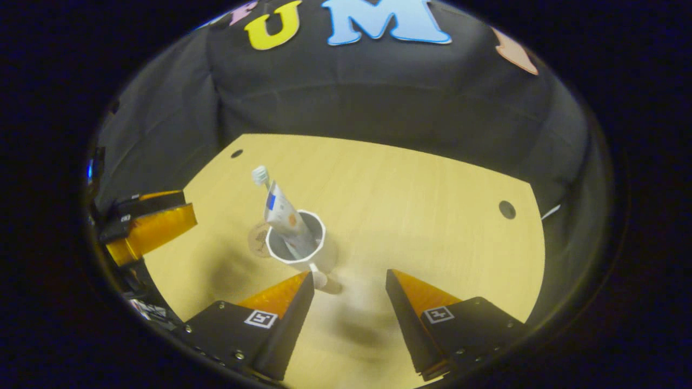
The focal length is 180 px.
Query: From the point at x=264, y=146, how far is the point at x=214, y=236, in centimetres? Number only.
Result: 36.7
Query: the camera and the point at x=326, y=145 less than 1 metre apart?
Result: yes
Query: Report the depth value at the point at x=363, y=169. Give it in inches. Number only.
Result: 14.8
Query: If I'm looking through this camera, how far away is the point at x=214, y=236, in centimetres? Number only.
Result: 28.7
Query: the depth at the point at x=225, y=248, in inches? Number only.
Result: 10.5
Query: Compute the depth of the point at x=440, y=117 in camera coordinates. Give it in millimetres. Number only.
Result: 388
